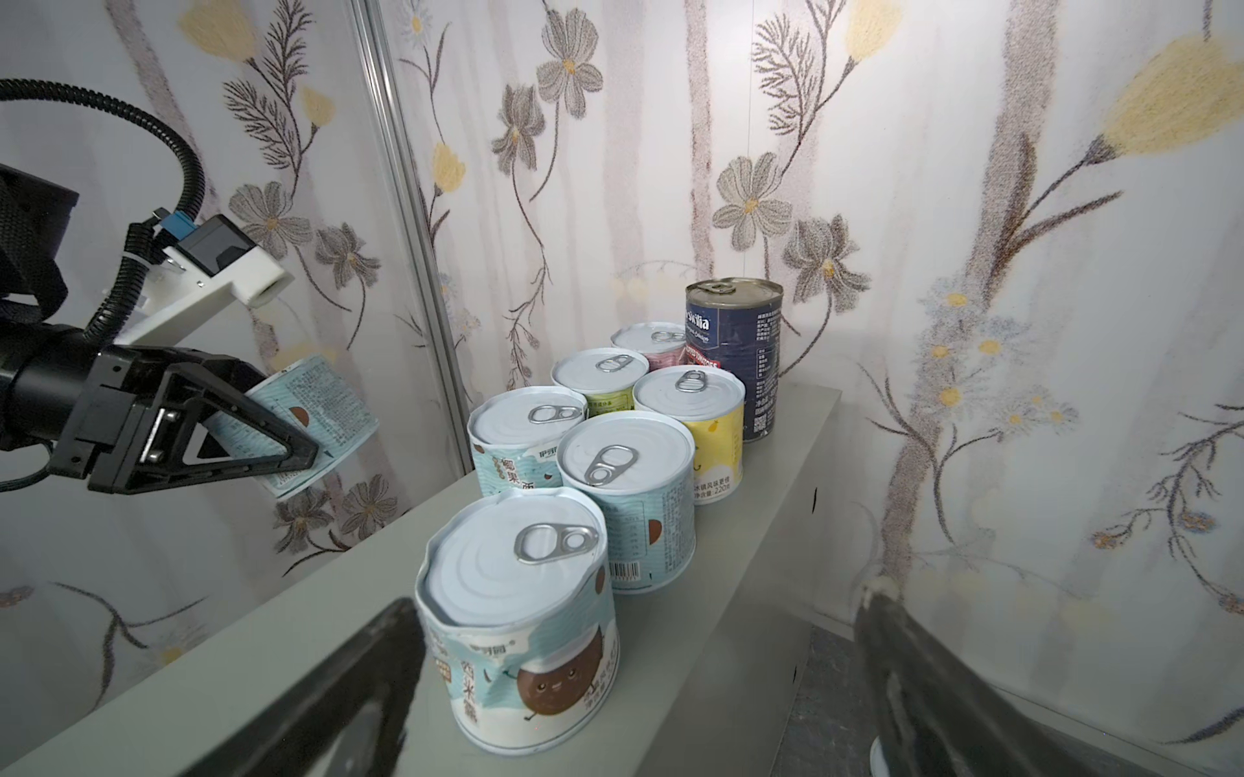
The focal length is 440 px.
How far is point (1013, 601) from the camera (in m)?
0.501
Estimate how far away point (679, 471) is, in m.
0.215
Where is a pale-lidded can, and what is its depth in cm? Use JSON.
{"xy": [697, 395], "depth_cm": 29.2}
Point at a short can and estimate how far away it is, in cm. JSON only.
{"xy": [602, 373], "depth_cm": 33.2}
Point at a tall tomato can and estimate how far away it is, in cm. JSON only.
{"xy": [732, 305], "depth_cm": 30.3}
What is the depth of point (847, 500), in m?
0.568
